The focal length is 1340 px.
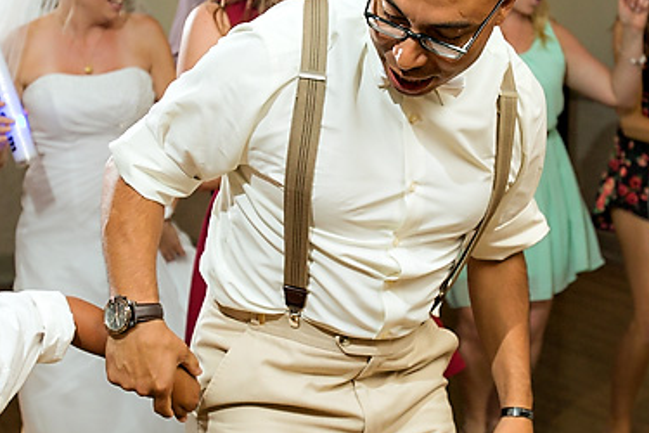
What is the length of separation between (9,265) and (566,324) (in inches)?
96.3

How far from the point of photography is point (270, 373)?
1.77 metres

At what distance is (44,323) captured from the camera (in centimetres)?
176

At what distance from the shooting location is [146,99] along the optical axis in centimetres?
319

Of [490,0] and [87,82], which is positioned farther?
[87,82]

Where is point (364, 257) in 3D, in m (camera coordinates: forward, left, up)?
(1.72, -0.05, -0.05)

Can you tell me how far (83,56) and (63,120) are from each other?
0.17 metres

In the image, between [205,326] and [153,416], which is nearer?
[205,326]

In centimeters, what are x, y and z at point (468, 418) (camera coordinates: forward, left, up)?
(369, -40, -56)

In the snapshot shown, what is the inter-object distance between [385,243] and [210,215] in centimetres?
52

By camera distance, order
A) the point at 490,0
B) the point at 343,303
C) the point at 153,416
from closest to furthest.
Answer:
the point at 490,0 < the point at 343,303 < the point at 153,416

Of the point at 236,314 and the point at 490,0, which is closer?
the point at 490,0

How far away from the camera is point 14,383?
1749 mm

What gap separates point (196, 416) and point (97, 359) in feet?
4.16

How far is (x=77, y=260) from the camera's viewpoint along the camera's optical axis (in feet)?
10.3

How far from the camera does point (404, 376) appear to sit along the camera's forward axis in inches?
72.9

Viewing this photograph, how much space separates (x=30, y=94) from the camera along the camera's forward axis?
311 centimetres

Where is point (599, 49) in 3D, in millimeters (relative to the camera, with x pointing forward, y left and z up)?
(6791, -1413, 858)

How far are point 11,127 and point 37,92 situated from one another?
255 mm

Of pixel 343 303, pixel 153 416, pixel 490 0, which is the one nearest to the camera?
pixel 490 0

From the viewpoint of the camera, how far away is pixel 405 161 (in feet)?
5.57

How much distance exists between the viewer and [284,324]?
5.84 feet

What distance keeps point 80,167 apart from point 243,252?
1.46 m
